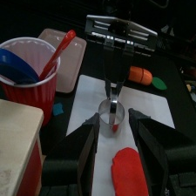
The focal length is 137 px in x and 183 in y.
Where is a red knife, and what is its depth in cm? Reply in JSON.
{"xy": [59, 49], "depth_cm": 16.5}
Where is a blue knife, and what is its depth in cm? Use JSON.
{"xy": [12, 65], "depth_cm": 14.2}
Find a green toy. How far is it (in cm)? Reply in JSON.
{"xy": [159, 83], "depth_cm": 43.0}
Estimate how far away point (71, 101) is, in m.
0.322
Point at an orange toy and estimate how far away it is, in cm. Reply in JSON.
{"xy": [139, 74], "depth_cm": 40.2}
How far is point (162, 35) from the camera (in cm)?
68.2
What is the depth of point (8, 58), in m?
0.138
